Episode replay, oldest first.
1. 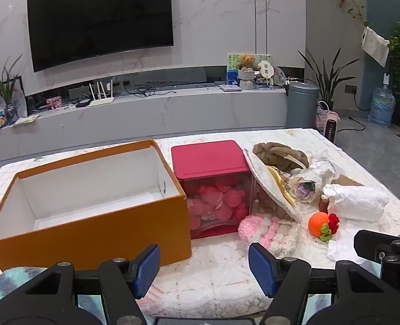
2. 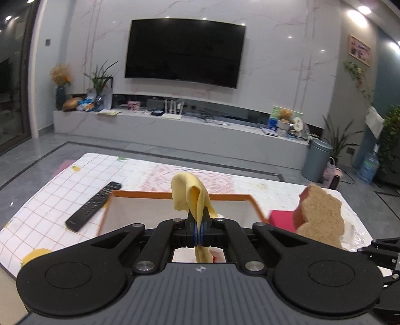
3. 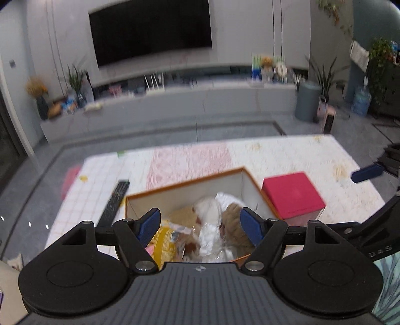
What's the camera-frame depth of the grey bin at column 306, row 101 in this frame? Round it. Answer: 1.5 meters
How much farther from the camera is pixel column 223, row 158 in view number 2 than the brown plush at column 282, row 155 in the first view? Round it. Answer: 1.3 meters
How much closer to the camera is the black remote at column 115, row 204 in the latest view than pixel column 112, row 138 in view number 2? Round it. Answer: 1.4 meters
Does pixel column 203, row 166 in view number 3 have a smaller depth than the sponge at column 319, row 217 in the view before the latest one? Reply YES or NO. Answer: NO
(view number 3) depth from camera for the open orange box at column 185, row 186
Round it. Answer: 0.4 meters
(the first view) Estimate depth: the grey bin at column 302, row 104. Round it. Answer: 1.7 meters
